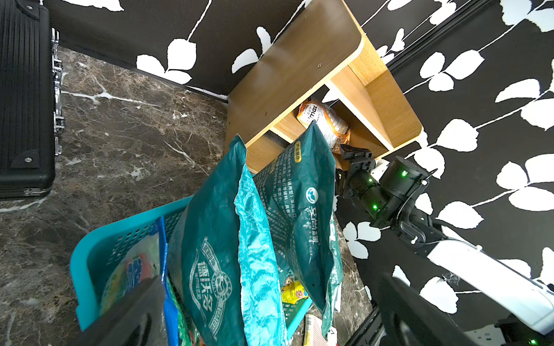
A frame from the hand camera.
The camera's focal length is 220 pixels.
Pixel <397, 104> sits 60.7 centimetres from the camera.
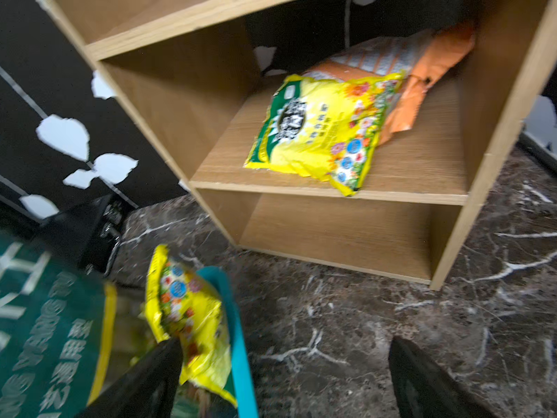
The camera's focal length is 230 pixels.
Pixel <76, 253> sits 47.5 centimetres from the camera.
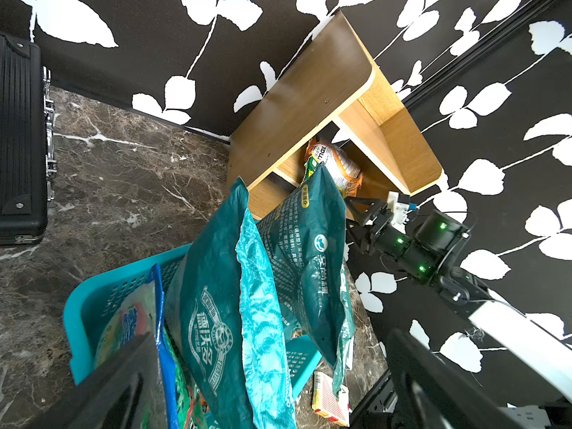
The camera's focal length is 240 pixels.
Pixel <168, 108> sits 55.4 centimetres from the camera.
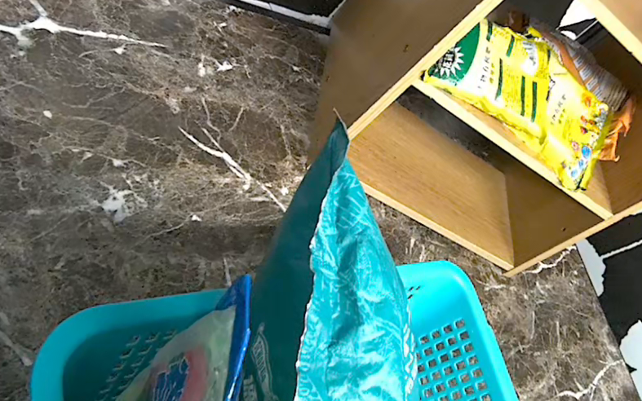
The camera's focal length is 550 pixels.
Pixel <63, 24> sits 50.7 centimetres from the camera.
